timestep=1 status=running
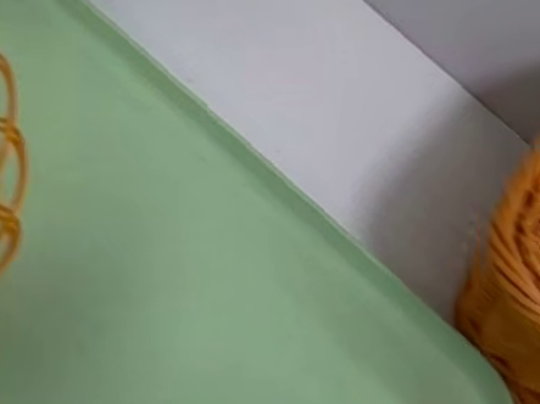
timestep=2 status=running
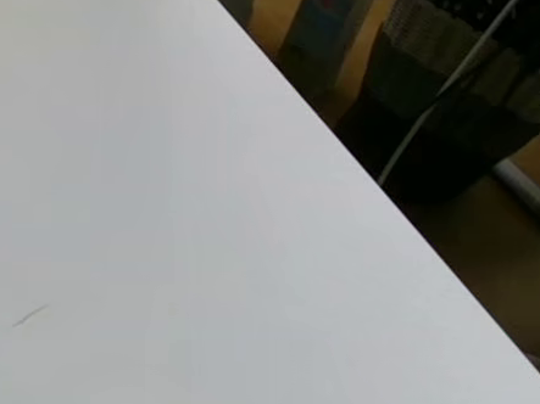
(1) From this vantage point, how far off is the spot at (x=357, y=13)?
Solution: Close to 178.1cm.
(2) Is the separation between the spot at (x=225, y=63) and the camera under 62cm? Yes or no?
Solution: Yes
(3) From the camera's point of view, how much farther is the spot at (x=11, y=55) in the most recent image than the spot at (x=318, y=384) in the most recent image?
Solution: Around 8.8cm deeper.
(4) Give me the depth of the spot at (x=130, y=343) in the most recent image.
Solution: It's 29.3cm away.
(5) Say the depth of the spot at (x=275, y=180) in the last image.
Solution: Roughly 39.5cm.
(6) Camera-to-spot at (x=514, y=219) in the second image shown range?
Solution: 188.0cm.
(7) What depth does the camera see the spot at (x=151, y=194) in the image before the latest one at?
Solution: Around 34.7cm.
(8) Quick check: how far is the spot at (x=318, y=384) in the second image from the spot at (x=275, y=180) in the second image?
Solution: Around 11.8cm, point to point.
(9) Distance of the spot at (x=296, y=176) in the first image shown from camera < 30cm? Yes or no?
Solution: No
